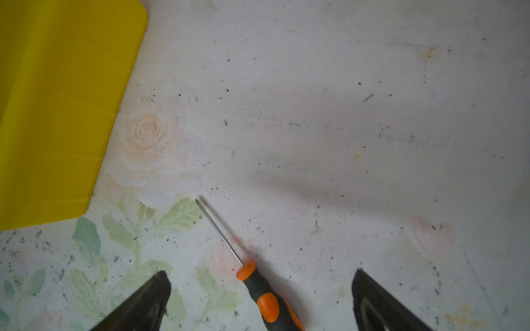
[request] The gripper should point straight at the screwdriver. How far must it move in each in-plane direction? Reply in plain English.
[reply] 1.8 cm to the right and 7.8 cm down in the tool frame.
